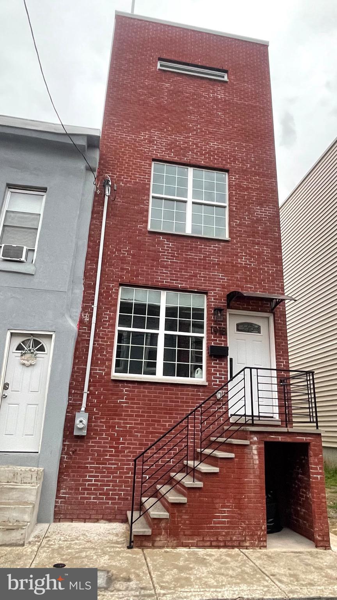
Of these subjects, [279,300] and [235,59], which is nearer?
[279,300]

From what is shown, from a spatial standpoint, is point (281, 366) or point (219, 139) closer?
point (281, 366)

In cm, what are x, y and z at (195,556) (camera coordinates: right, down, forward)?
(36, 337, 520)

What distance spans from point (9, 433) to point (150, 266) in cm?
401

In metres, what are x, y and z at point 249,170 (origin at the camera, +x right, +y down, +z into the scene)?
(1.95, -3.10, 9.45)

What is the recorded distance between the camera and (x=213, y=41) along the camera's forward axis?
10438mm

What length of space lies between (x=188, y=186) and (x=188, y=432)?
533 cm

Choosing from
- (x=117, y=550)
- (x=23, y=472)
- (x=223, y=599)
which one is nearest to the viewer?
(x=223, y=599)

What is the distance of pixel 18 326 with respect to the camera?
702 cm

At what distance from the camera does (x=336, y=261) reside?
42.5 ft

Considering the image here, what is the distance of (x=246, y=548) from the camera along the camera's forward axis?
5.66 meters

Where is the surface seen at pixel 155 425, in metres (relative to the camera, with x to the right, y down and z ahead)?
(-0.23, 2.30, 7.22)

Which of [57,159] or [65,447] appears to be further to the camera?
[57,159]

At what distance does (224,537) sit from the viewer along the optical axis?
564 cm

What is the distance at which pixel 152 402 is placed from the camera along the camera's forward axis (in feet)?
24.1

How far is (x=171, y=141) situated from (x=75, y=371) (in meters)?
5.65

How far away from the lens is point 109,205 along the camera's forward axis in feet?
27.5

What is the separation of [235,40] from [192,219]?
5.62 metres

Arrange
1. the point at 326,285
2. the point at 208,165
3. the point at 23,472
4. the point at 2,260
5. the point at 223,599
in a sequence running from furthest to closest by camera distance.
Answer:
the point at 326,285, the point at 208,165, the point at 2,260, the point at 23,472, the point at 223,599

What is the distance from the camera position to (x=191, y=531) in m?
5.55

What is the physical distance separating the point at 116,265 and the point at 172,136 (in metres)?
3.54

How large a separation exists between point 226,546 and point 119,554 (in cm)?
158

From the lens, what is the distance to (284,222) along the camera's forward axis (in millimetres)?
17281
